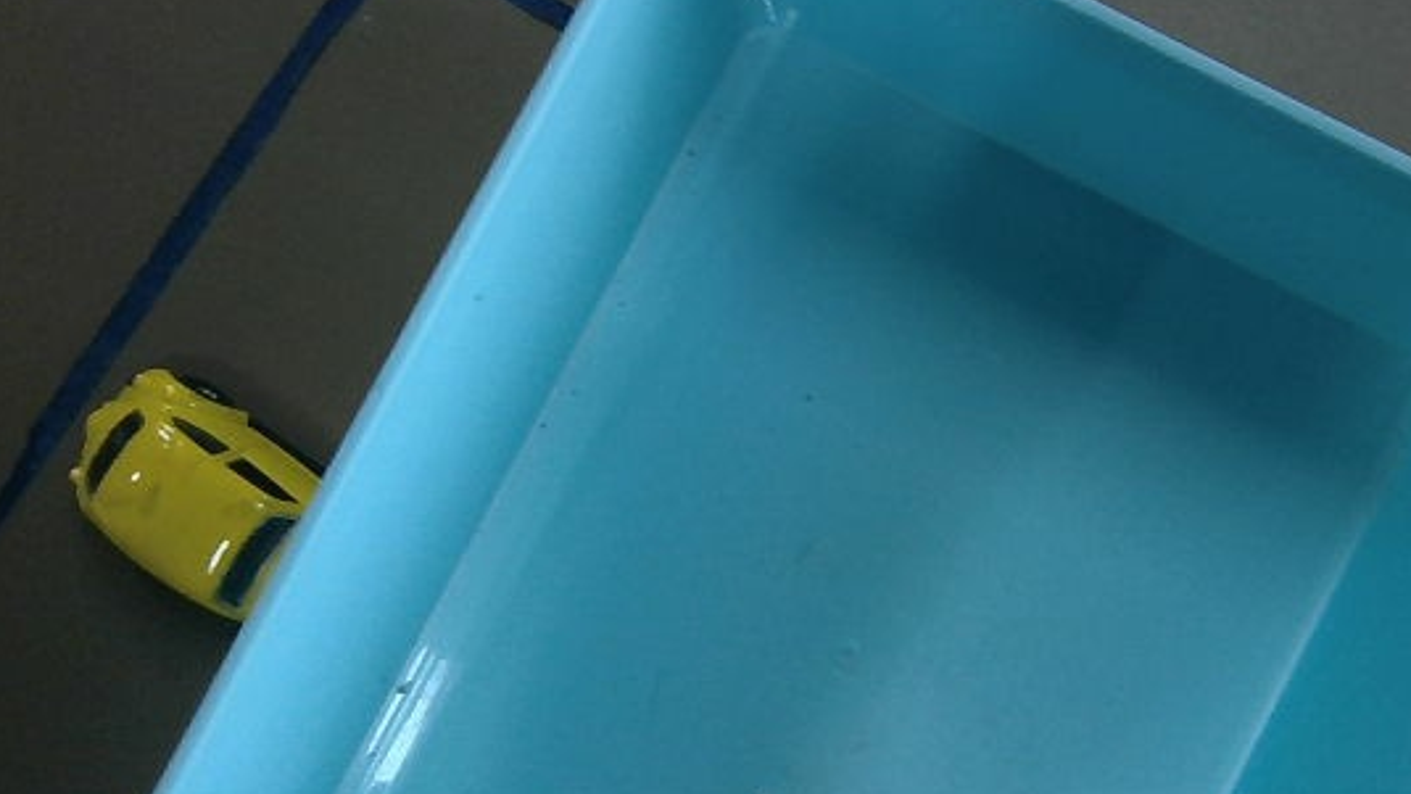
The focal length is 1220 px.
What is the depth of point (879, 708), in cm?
34.2
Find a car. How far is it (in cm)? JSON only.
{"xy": [180, 476], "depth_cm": 33.4}
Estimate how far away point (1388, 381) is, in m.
0.337
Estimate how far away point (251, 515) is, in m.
0.332
